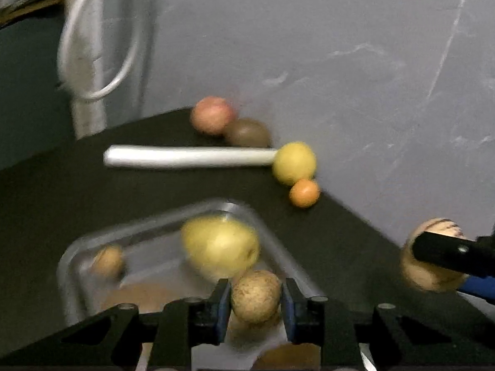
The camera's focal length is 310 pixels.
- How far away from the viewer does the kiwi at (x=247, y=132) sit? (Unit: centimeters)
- 40.9 centimeters
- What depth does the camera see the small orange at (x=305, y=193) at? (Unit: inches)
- 14.0 inches
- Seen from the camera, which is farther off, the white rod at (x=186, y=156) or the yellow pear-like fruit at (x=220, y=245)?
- The white rod
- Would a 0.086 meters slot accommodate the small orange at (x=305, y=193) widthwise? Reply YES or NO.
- YES
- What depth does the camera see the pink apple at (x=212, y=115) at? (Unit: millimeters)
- 429 millimeters
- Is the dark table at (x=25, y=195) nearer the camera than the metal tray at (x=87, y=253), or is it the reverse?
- The metal tray
